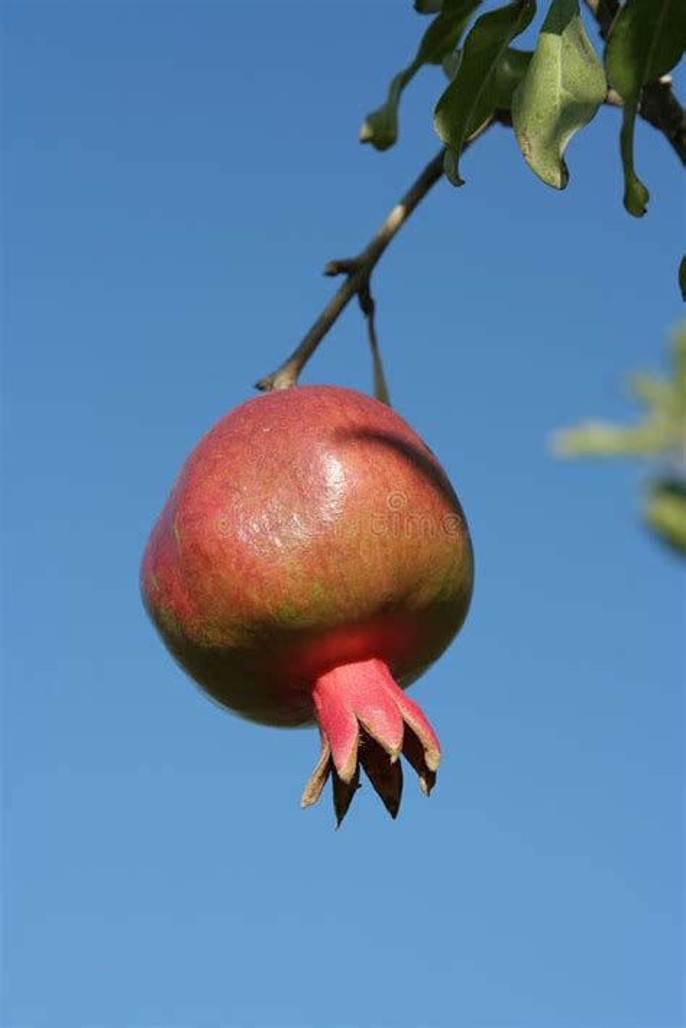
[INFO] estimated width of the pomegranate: 7.9 centimetres
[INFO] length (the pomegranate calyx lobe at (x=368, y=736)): 3.9 centimetres
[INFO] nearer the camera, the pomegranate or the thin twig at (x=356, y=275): The pomegranate
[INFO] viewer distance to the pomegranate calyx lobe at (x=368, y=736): 57.6 centimetres
